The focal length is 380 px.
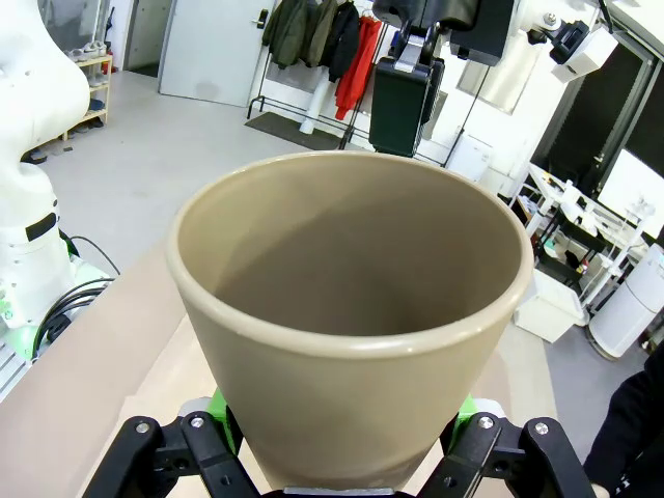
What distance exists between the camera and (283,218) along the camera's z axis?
122mm

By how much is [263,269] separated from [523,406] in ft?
6.40

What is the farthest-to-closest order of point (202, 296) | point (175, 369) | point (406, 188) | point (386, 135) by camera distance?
point (175, 369), point (386, 135), point (406, 188), point (202, 296)

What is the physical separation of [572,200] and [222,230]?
8.999ft

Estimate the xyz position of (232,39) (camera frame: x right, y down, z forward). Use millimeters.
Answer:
(-1009, -2248, 3228)

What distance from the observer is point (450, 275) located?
0.12 metres

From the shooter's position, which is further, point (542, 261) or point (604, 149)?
point (604, 149)

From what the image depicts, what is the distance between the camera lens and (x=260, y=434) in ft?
0.28

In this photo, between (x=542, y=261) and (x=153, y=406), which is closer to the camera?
(x=153, y=406)

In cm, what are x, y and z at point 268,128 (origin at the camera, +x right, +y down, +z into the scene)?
(-62.7, -130.6, 343.3)

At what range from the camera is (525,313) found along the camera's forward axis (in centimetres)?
209.6

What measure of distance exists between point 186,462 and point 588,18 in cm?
406.1

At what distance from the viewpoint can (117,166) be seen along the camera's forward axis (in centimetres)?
221.1

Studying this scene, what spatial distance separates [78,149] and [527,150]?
399.0 centimetres

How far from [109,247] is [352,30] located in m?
2.68

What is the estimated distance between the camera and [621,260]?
7.016ft

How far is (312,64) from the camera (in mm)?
3113

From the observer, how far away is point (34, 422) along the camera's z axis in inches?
10.79

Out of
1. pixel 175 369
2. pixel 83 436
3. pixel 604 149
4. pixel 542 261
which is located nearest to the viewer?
pixel 83 436

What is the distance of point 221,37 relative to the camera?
3216mm

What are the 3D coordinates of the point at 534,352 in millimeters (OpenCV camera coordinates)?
(1219, 535, 2016)

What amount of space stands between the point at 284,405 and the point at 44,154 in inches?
118.65

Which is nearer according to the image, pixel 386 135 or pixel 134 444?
pixel 134 444
